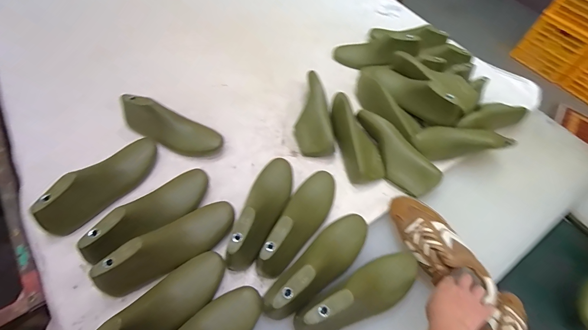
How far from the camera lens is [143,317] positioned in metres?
0.439

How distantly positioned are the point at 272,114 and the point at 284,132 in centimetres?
7.9

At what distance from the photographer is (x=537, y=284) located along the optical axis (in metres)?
0.685

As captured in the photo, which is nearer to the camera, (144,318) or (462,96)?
(144,318)

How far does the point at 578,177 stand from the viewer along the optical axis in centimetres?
77.7

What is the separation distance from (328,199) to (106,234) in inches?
16.32

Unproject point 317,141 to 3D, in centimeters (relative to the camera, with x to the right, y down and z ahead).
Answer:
(5.8, -5.7, 72.4)

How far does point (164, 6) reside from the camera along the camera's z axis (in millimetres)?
944

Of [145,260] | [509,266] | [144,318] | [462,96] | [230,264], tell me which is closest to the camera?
[144,318]

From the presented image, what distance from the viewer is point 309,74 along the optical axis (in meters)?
0.794

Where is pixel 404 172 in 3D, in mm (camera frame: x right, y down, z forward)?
(252, 16, 675)

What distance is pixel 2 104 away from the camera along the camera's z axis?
70.2 centimetres

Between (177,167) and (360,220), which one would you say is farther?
(177,167)

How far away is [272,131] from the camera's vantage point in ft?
2.514

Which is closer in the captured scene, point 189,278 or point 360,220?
point 189,278

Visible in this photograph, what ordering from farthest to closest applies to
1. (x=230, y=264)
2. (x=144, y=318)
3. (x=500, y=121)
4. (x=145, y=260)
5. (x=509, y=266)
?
(x=500, y=121)
(x=509, y=266)
(x=230, y=264)
(x=145, y=260)
(x=144, y=318)

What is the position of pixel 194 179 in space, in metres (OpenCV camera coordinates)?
(-0.212, 0.032, 0.633)

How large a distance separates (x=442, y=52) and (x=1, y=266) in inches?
64.52

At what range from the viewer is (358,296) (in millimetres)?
475

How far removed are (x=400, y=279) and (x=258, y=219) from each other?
0.282 m

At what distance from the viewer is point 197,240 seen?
543mm

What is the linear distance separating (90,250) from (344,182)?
0.504 meters

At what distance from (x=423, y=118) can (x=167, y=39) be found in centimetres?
78.9
